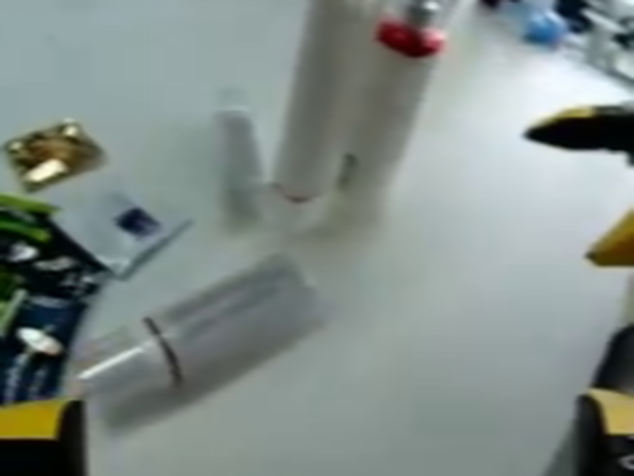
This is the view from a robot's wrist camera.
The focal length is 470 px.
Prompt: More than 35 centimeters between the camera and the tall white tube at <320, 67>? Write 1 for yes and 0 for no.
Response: 0

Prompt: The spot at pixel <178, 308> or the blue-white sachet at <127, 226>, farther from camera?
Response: the blue-white sachet at <127, 226>

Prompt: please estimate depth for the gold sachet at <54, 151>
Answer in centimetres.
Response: ~29.6 centimeters

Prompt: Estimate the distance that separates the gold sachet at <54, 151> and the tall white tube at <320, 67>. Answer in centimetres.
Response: ~21.0 centimeters

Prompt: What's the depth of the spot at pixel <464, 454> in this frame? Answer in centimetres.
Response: ~20.9 centimeters

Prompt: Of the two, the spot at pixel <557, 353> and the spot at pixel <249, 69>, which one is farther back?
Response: the spot at pixel <249, 69>

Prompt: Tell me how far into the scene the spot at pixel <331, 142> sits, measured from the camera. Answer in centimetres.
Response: ~24.7 centimeters

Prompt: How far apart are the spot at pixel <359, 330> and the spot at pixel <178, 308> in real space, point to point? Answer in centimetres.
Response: ~10.0 centimeters

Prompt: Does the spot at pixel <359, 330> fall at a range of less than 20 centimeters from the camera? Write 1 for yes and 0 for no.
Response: 0

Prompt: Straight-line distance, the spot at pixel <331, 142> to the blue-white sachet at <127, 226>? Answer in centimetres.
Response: ~12.8 centimeters

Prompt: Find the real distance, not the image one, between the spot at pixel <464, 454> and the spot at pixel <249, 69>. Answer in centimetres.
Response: ~38.3 centimeters

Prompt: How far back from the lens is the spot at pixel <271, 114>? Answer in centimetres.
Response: ~38.8 centimeters

